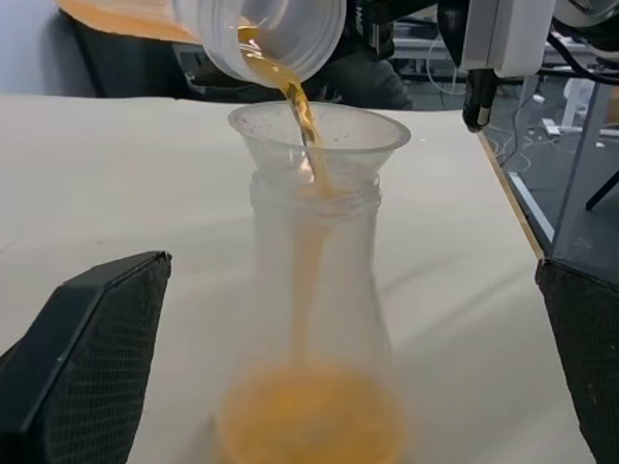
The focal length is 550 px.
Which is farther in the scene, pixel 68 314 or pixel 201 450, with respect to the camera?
pixel 201 450

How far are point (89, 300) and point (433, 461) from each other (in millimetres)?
198

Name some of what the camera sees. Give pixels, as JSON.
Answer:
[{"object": "clear funnel", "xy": [319, 145]}, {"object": "clear bottle", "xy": [313, 322]}]

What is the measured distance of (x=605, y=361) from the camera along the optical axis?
76 millimetres

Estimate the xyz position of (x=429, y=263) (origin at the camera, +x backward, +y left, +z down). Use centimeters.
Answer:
(-37.0, -8.1, 2.1)

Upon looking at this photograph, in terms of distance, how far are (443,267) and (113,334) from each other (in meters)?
0.316

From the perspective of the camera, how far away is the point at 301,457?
22.2 cm

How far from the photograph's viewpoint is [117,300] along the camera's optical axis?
0.250 feet

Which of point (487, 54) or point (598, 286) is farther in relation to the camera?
point (487, 54)

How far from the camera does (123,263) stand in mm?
91

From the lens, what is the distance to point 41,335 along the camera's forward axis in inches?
2.61

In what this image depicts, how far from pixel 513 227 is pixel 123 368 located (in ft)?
1.295

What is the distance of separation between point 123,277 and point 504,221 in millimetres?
394

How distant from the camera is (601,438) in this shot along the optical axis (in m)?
0.076

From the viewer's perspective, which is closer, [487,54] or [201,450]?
[487,54]

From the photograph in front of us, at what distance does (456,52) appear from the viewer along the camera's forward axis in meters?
0.176

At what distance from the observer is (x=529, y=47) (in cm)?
16.0

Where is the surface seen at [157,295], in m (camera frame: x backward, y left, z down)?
(-0.097, 0.027, 0.011)
